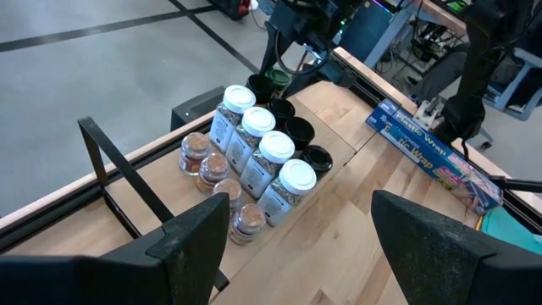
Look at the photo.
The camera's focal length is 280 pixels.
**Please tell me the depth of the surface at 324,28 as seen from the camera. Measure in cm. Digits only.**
35.7

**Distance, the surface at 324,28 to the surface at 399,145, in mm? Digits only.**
442

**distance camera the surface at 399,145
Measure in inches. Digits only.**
27.2

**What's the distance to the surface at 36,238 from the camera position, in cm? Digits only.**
34.0

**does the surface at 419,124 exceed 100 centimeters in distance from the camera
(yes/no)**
no

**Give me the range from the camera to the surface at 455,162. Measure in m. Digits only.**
0.637

